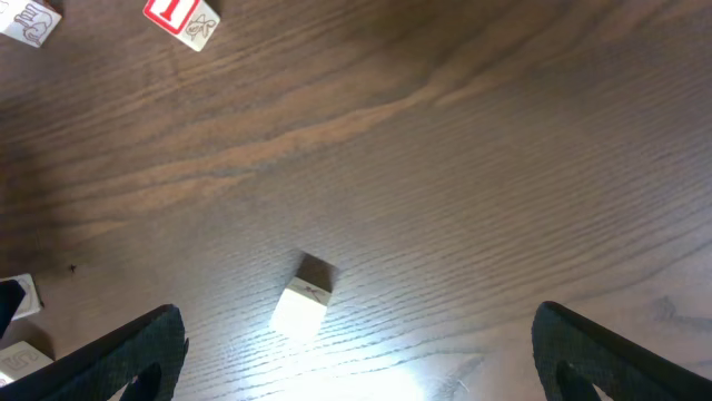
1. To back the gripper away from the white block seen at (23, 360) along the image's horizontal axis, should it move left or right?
Right
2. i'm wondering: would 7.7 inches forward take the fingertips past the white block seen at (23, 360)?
Yes
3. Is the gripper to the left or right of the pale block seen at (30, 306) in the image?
Right
